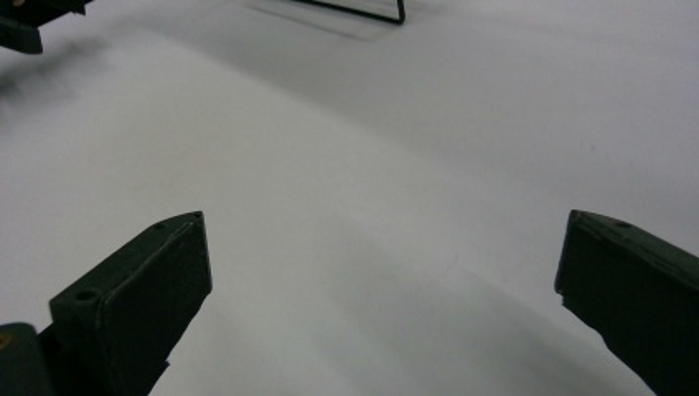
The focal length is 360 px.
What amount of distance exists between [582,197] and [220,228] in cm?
16.2

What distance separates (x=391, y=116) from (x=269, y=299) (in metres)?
0.117

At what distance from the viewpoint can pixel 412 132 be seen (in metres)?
0.188

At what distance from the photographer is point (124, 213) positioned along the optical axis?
0.665 feet

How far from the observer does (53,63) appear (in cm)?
38.5

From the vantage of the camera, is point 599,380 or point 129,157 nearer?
point 599,380

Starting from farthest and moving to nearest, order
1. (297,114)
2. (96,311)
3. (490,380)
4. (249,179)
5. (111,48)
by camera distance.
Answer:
1. (111,48)
2. (297,114)
3. (249,179)
4. (490,380)
5. (96,311)

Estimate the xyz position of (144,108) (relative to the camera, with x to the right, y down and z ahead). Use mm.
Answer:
(-158, -69, 275)

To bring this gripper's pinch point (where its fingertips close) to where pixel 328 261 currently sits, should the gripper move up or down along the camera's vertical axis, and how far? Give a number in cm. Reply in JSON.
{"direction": "down", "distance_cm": 2.0}

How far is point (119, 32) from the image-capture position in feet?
1.314

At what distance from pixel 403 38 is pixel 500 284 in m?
0.186

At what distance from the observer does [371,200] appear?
0.545 ft

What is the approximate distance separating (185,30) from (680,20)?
1.267 ft

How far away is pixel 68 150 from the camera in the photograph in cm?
26.1

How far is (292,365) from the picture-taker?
0.420 ft

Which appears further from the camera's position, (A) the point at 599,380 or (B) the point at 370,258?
(B) the point at 370,258

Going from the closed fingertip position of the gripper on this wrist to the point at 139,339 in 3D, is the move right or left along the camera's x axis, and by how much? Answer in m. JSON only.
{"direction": "left", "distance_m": 0.047}

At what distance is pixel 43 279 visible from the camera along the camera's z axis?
18.5 cm

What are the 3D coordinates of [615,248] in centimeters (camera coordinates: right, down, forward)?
(5.3, 1.0, 7.1)

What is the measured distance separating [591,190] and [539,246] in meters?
0.035

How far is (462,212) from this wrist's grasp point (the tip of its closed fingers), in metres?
0.055

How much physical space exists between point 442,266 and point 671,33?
183 millimetres

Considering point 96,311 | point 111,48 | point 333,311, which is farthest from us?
point 111,48

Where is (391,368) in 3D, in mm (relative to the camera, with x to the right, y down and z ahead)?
(14, 57, 120)

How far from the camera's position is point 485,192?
0.507 feet

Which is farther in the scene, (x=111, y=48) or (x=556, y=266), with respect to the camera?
(x=111, y=48)

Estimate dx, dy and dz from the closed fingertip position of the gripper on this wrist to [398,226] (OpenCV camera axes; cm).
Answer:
(1.2, 0.6, 4.2)
